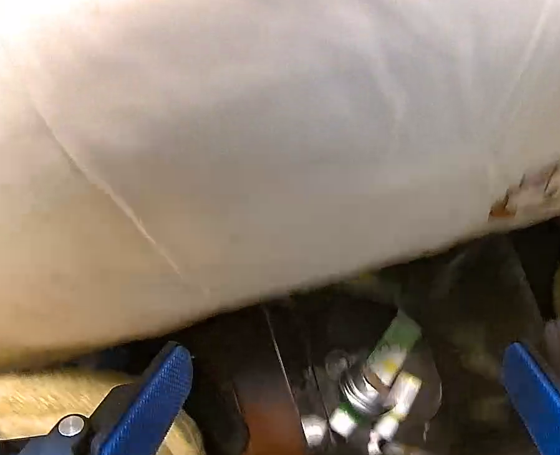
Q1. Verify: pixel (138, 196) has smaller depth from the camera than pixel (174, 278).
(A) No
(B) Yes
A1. B

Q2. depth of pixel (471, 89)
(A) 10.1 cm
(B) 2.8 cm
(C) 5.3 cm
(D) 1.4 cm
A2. A

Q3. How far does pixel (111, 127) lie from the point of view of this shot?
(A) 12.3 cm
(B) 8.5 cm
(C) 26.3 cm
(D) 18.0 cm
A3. B

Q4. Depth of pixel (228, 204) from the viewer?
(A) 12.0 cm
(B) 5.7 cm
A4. A

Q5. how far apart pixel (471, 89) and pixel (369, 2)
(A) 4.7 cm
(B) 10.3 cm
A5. A

